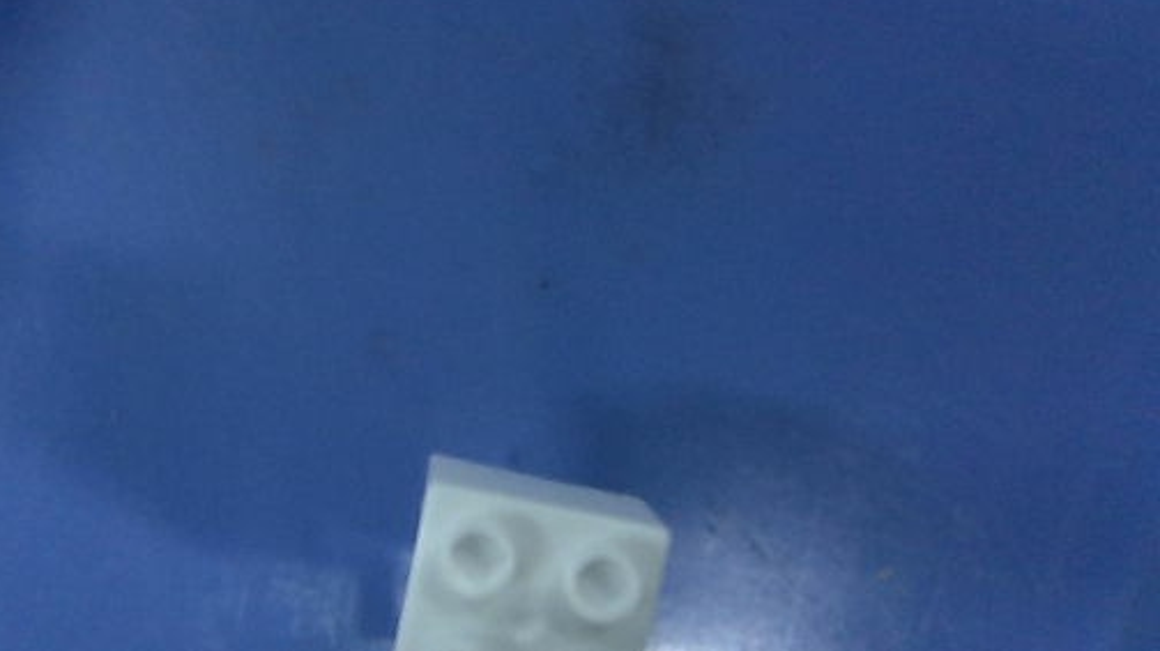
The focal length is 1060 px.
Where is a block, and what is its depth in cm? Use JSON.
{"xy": [532, 578], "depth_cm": 13.9}
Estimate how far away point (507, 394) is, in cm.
17.6
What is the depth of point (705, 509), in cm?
17.8
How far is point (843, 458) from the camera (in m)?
0.176
